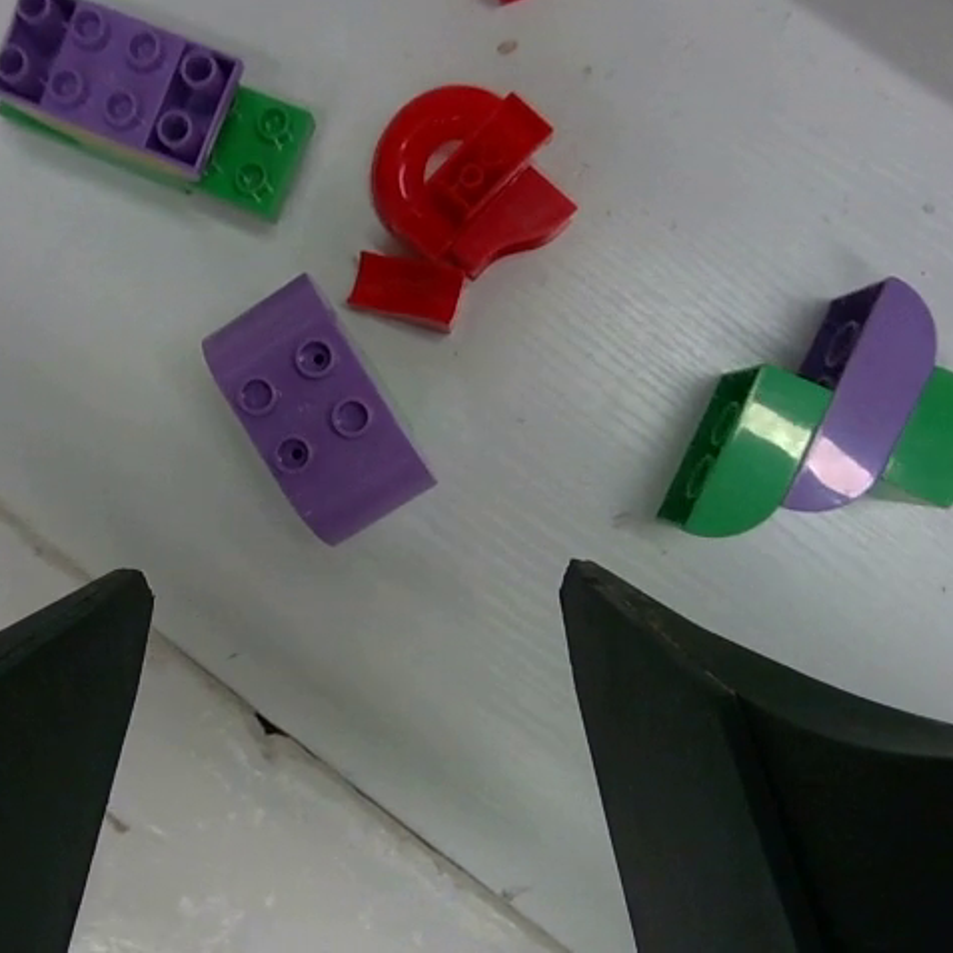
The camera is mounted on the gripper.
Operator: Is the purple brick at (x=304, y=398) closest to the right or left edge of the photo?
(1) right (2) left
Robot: (2) left
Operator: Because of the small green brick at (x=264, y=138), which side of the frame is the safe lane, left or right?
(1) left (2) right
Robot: (2) right
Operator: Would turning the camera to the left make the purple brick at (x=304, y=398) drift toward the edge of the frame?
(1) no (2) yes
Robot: (1) no
